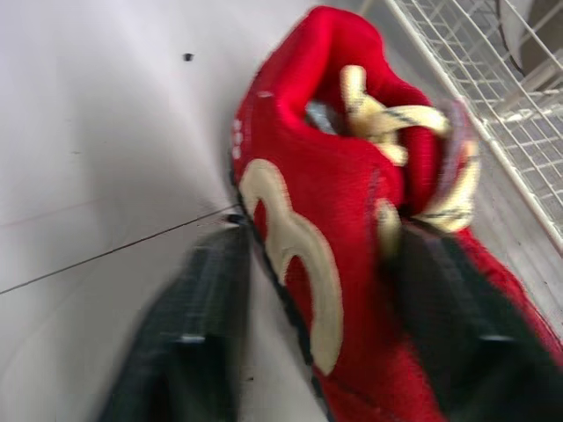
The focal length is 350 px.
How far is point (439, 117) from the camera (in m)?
0.10
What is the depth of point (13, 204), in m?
0.10
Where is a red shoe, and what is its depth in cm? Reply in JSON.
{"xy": [321, 193], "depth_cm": 9.0}
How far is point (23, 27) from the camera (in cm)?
12.9
